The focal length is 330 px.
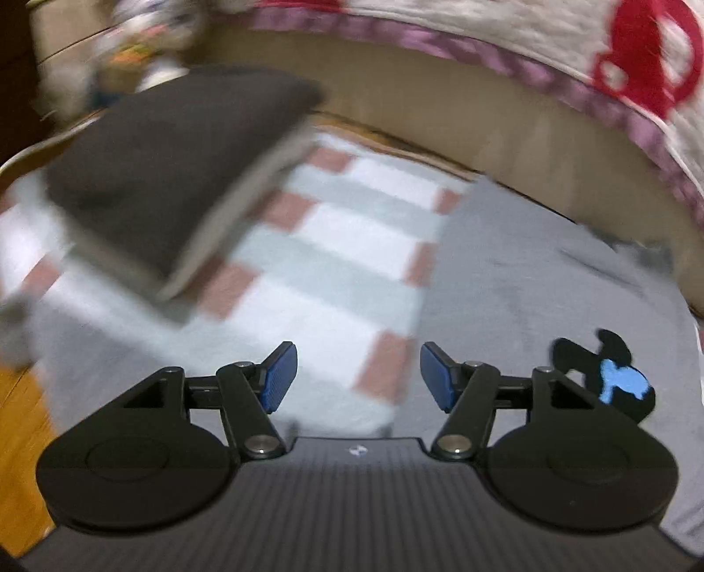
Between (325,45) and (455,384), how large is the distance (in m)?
0.56

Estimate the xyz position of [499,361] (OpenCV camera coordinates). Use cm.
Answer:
(14.0, 8.8, 29.4)

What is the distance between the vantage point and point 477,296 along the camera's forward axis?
34.5 centimetres

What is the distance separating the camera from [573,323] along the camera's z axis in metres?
0.33

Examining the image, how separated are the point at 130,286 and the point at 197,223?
0.393 ft

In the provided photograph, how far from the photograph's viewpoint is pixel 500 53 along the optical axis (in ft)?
1.11

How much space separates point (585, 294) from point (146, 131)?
576mm

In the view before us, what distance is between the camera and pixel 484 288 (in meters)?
0.35

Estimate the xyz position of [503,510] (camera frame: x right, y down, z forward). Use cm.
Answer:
(2.4, 4.0, 4.0)

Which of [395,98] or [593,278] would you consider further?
[395,98]

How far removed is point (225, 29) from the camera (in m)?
0.48

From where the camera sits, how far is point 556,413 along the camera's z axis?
0.06m

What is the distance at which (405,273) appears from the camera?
14.01 inches

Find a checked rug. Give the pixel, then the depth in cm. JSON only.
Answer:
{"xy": [335, 246], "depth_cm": 36.8}

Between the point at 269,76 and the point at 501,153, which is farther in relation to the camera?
the point at 501,153

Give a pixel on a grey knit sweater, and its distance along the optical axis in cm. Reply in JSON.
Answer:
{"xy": [550, 299], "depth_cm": 35.2}

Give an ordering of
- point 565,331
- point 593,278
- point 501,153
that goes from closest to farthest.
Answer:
point 565,331, point 593,278, point 501,153

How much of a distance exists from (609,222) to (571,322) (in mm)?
249

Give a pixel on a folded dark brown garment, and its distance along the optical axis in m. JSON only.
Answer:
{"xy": [176, 163], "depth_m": 0.254}

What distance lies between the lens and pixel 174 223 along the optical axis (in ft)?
0.77
